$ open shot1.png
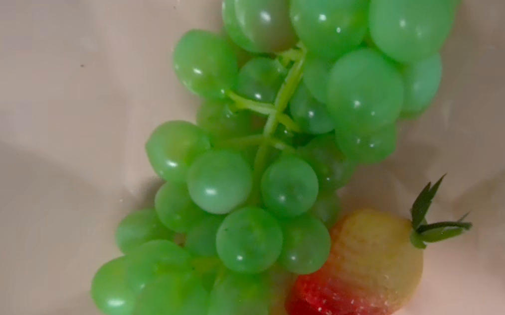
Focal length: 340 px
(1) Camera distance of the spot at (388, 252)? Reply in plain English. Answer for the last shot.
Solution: The spot at (388, 252) is at a depth of 107 millimetres.
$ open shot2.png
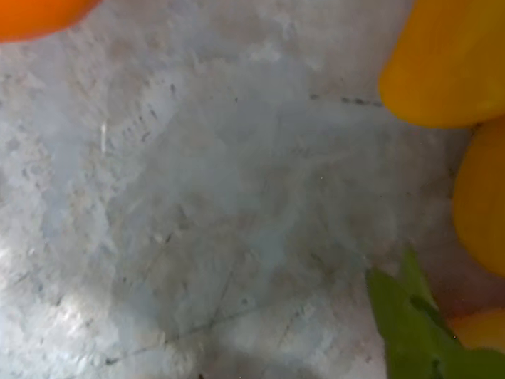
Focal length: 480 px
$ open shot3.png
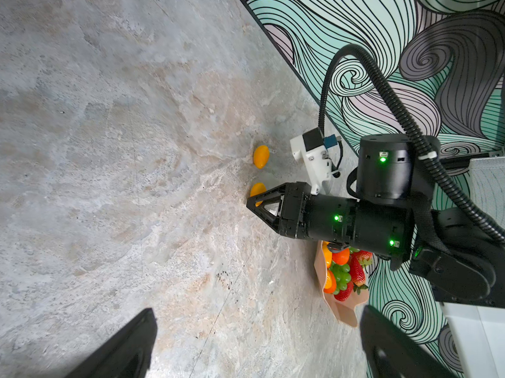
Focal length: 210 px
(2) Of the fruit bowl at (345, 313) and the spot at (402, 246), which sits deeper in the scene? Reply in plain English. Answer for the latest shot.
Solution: Out of the fruit bowl at (345, 313) and the spot at (402, 246), the one further from the camera is the fruit bowl at (345, 313).
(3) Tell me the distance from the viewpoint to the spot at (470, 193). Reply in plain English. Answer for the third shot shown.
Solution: The spot at (470, 193) sits 639 millimetres from the camera.
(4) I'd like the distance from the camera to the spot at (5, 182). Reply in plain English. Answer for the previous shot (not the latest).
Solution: The z-distance from the camera to the spot at (5, 182) is 82 millimetres.
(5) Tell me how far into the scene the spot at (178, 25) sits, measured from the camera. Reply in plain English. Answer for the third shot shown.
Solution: The estimated depth of the spot at (178, 25) from the camera is 286 millimetres.
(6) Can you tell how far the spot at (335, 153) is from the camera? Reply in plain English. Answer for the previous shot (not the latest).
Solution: Relative to the camera, the spot at (335, 153) sits at a depth of 100 millimetres.
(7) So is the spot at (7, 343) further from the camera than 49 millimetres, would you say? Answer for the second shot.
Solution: yes
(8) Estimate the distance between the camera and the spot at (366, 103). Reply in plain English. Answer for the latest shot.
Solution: Seen from the camera, the spot at (366, 103) lies at a depth of 583 millimetres.
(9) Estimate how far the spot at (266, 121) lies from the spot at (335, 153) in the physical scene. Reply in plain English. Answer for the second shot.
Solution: The Euclidean distance from the spot at (335, 153) to the spot at (266, 121) measures 16 millimetres.
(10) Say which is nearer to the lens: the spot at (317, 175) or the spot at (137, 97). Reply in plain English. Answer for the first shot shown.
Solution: Of the spot at (317, 175) and the spot at (137, 97), the lower depth value goes to the spot at (317, 175).
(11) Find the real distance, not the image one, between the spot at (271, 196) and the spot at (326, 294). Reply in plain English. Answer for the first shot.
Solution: The direct distance between the spot at (271, 196) and the spot at (326, 294) works out to 38 millimetres.
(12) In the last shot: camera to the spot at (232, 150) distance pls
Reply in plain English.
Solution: The distance from the camera to the spot at (232, 150) is 333 millimetres.
